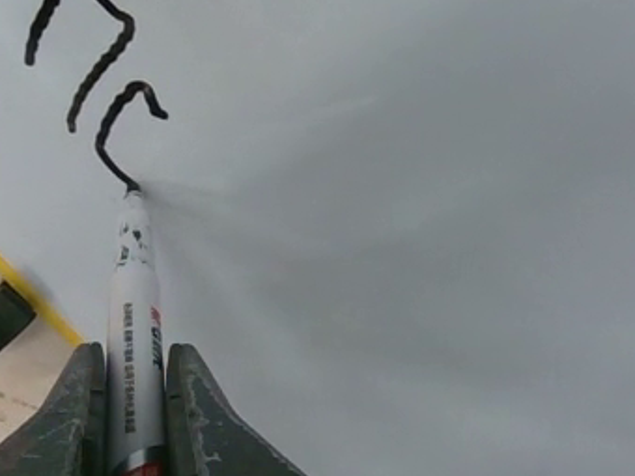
**What's the depth of the white marker at 133,299 in this frame?**
144 mm

**Compare the depth of the spot at 516,198 and the spot at 0,47. Which is farther?**
The spot at 0,47

**How far from the camera would you say the spot at 163,28 is?**
158 mm

**Looking at this photo, would you say the spot at 622,178 is nearer to the camera than the spot at 357,224? (yes/no)**
Yes

**distance from camera to the spot at 0,159?**
202 mm

